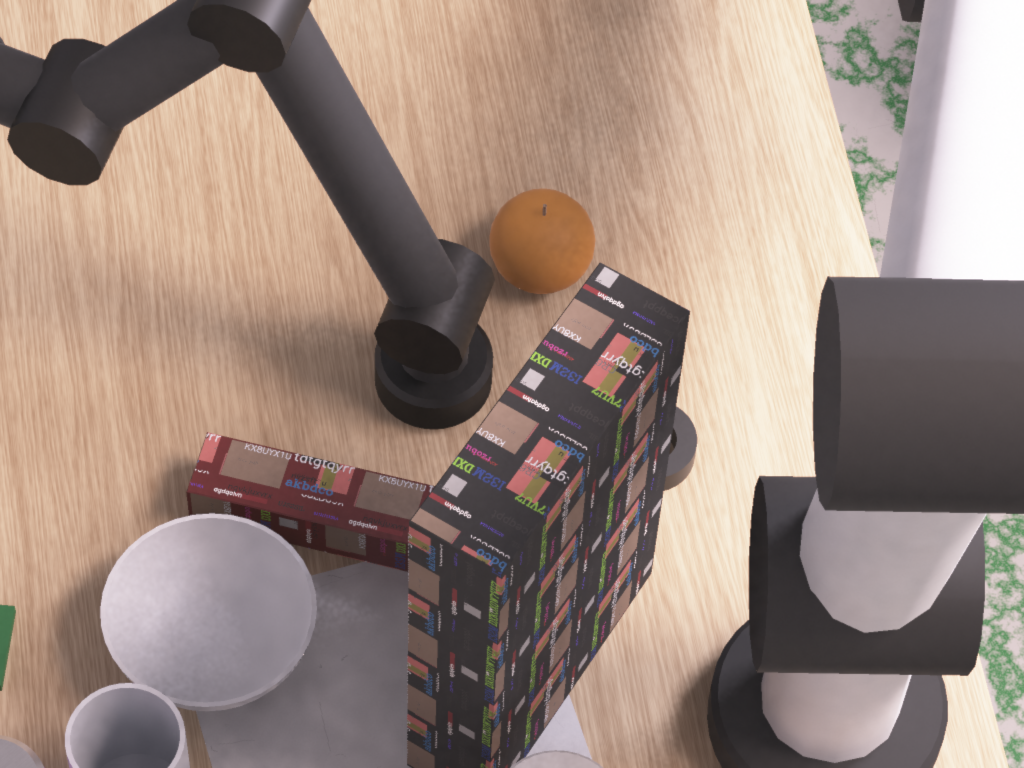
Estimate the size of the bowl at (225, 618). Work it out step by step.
True span ~ 12.7 cm
Endpoints: (118, 560), (299, 659)
Span in the image = sqrt((299 - 118)**2 + (659 - 560)**2) = 206 px
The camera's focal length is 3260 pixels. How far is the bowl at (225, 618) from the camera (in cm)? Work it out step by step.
Distance from the camera = focal length * true span / span in the image = 3260 * 12.7 / 206 = 201.0 cm
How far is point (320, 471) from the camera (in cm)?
202.9
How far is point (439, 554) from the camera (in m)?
1.71
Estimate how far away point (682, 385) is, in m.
2.11
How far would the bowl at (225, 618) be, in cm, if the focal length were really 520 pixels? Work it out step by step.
Distance from the camera = focal length * true span / span in the image = 520 * 12.7 / 206 = 32.1 cm
